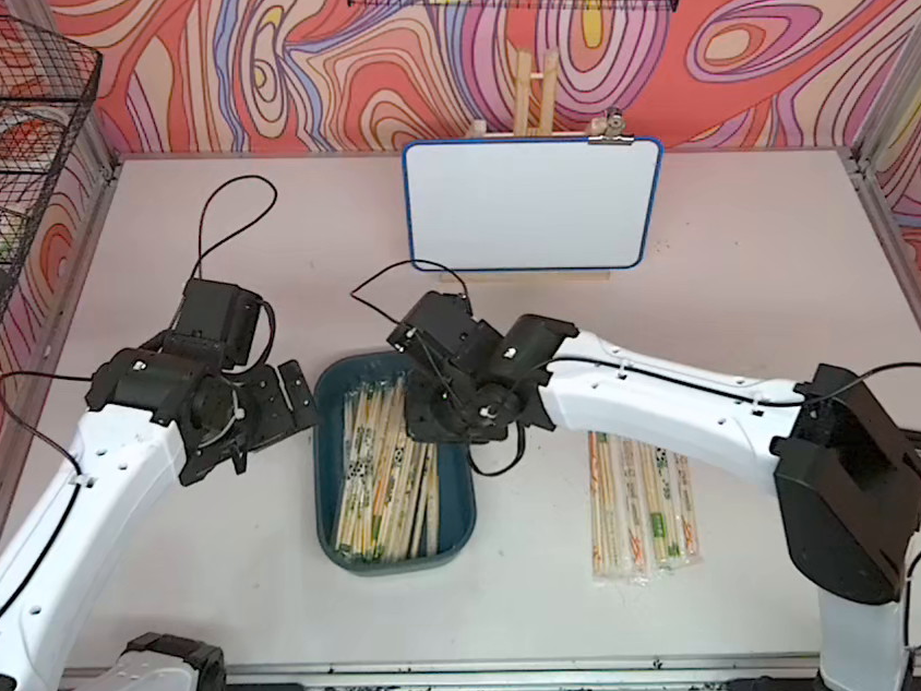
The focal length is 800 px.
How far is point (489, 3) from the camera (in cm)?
108.9
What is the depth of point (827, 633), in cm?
60.0
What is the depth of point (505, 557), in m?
0.853
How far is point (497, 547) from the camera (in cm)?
86.3
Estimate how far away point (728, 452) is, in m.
0.508
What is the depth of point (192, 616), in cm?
82.4
